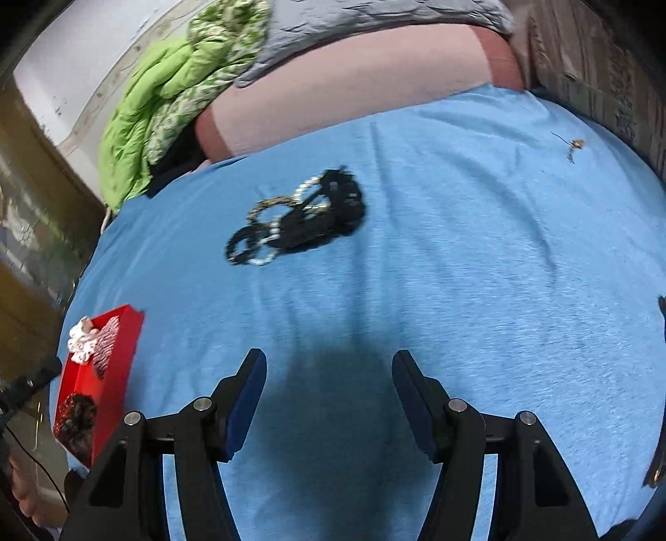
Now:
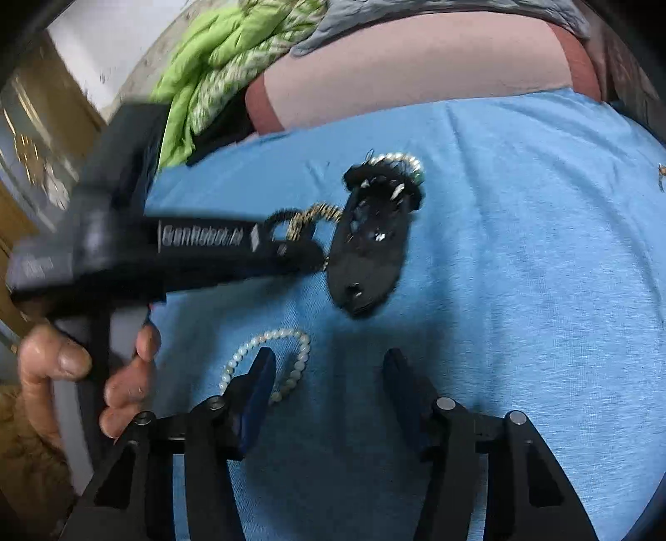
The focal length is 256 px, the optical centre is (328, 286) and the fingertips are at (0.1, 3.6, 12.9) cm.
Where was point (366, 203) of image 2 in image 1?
[304, 217]
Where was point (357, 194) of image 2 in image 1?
[299, 211]
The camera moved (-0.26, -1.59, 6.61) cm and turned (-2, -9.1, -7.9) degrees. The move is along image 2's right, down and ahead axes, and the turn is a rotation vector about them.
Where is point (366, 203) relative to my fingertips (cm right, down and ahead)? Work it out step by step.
Match in image 1: (304, 217)
Lens distortion: too large to triangulate
Depth by eye ≈ 15.1 cm
Right of the camera ≈ 2.4 cm
Down from the camera ≈ -5.1 cm
Offset = (right, down, depth) - fingertips = (2.4, -5.1, 15.1) - (0.1, 3.6, 12.9) = (2.3, -8.7, 2.2) cm
Would closing now pinch that exact spot? no
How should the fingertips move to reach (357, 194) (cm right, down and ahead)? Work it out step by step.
Match in image 1: (299, 211)
Lens distortion: small
Corrected for the turn = (299, 211) rotated by (2, 9.1, 7.9) degrees = (351, 201)
Disparity in y = 201 - 194 = 7 px, too small to triangulate
Depth by eye ≈ 15.2 cm
Right of the camera ≈ 1.8 cm
Down from the camera ≈ -5.7 cm
Offset = (right, down, depth) - fingertips = (1.8, -5.7, 15.2) - (0.1, 3.6, 12.9) = (1.7, -9.3, 2.3) cm
Would closing now pinch that exact spot? no
